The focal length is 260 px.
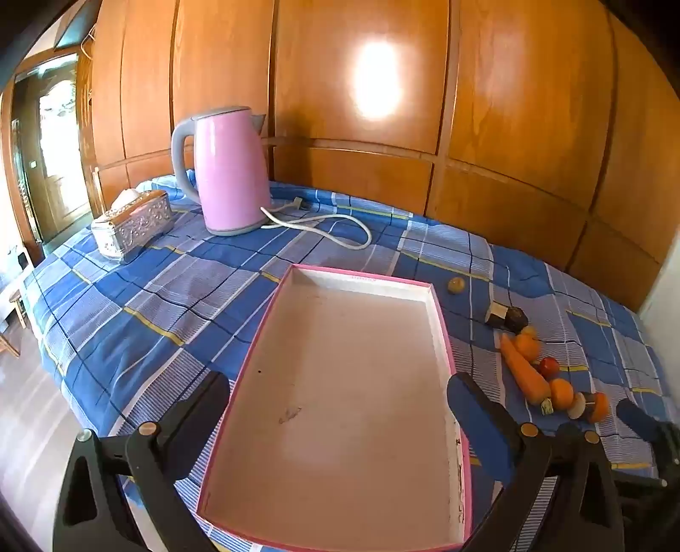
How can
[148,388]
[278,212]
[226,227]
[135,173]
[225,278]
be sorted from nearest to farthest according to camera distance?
[148,388], [225,278], [226,227], [278,212], [135,173]

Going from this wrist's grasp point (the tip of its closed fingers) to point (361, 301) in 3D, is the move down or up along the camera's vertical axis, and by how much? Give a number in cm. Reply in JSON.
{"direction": "up", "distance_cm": 2.7}

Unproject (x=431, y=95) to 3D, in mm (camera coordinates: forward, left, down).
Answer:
(367, -180, -383)

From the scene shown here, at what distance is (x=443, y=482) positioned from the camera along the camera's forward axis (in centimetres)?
16.1

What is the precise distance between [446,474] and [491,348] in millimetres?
179

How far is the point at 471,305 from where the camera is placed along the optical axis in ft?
1.141

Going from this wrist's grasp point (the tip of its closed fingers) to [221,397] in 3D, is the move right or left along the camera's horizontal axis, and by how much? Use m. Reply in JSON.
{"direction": "left", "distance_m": 0.046}

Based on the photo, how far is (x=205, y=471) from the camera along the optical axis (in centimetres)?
13.1

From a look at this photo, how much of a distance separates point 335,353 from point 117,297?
36.0 cm

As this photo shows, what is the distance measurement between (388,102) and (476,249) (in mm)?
339

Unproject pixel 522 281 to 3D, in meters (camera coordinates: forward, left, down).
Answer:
(0.399, -0.348, -0.027)

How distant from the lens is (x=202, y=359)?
9.64 inches

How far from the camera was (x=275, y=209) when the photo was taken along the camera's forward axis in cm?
50.3

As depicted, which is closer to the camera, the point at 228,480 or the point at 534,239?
the point at 228,480

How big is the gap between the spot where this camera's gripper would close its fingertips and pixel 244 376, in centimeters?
11.4

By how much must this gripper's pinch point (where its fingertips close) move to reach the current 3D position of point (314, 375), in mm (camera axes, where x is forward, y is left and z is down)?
(110, 21, 41)

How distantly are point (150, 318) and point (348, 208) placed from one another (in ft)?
1.470

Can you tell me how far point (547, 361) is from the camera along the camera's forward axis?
0.244 m

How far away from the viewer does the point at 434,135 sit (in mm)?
418

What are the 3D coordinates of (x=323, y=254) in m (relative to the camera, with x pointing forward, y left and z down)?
(0.415, 0.022, -0.066)

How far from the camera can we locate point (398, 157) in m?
0.473

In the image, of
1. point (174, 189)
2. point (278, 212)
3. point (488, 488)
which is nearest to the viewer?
point (488, 488)

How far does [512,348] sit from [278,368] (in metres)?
0.274

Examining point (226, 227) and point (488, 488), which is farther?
point (226, 227)

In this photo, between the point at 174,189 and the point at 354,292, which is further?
the point at 174,189

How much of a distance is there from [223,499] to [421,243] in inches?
18.29

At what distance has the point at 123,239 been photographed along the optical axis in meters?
0.369
